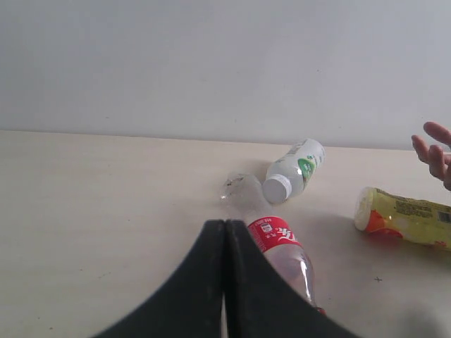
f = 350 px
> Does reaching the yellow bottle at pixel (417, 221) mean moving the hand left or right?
Right.
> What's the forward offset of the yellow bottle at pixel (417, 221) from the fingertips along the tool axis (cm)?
29.9 centimetres.
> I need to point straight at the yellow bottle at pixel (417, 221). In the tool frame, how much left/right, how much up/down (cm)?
Right: 25.2 centimetres, down: 17.3 centimetres.
